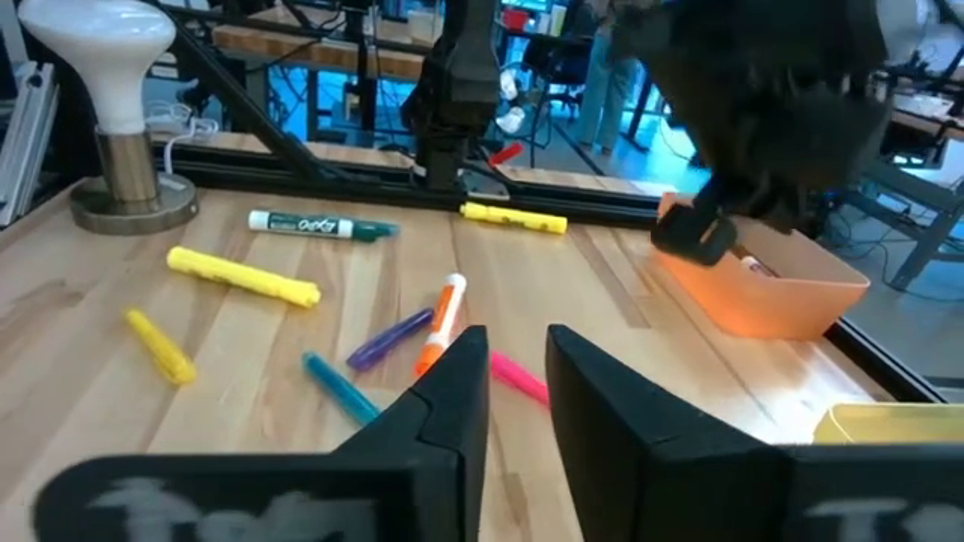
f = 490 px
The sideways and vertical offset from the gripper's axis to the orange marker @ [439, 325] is 4.0 centimeters left and 11.0 centimeters down.
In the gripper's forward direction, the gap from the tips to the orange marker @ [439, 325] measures 22.4 centimeters.
